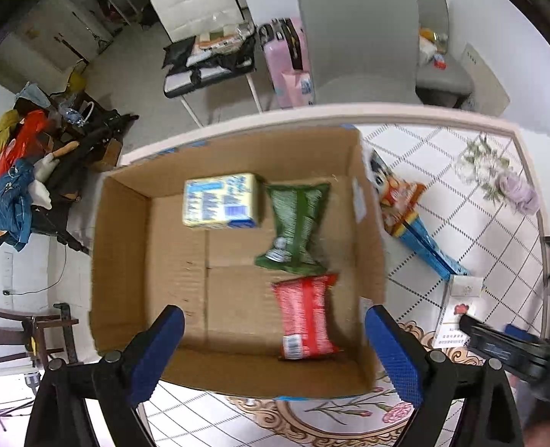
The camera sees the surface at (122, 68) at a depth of 181.3 cm.
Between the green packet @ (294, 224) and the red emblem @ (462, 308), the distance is 27.5 cm.
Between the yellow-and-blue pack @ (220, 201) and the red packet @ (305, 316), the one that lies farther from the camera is the yellow-and-blue pack.
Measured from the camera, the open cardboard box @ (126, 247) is 30.6 cm away.
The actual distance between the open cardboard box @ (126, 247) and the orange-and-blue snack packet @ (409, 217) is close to 40.4 cm.
